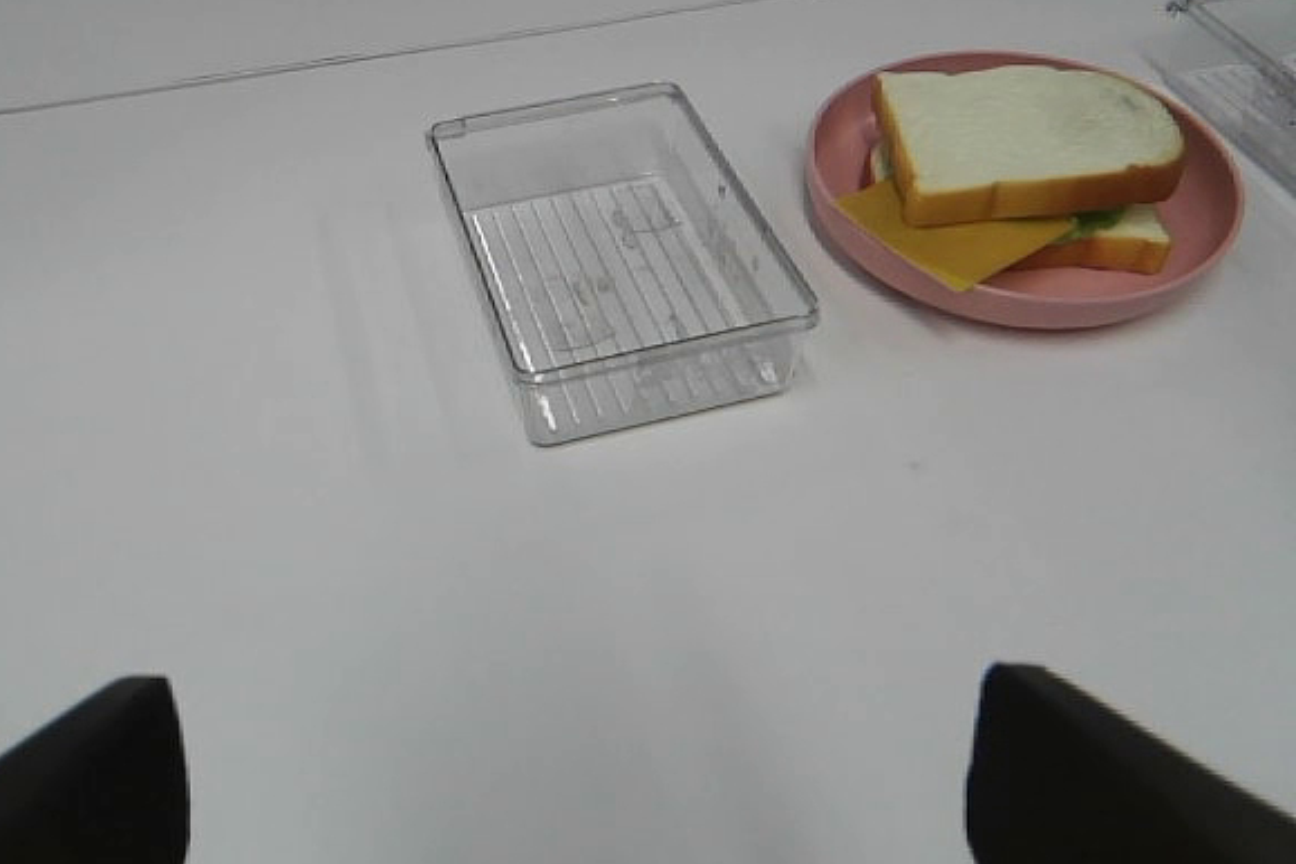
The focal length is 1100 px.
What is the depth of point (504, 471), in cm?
46.8
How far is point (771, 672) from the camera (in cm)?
40.3
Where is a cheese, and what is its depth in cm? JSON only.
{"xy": [961, 254], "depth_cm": 51.6}
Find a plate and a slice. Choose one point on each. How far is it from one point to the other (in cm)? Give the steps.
Plate: at (1050, 298), depth ≈ 49.5 cm
Slice: at (1010, 142), depth ≈ 53.0 cm
Difference in the image plane ≈ 8.0 cm
Depth difference = 53.0 − 49.5 = 3.5 cm
Distance = √(difference in the image plane² + depth difference²) = √(8.0² + 3.5²) = 8.7 cm
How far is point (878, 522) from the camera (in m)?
0.448
